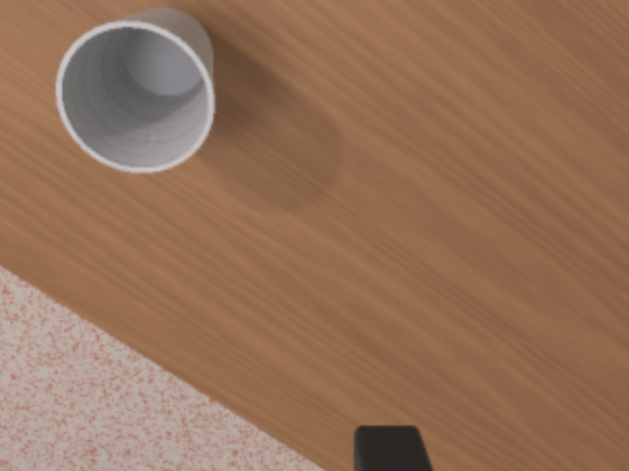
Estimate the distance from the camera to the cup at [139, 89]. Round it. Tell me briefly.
47 cm or so.
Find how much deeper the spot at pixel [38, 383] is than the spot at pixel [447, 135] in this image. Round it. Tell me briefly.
by 95 cm
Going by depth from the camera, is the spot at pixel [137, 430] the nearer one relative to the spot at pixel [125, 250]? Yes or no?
No.
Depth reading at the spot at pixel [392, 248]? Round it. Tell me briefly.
That's 53 cm.
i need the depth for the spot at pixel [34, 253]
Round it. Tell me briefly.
Approximately 54 cm.
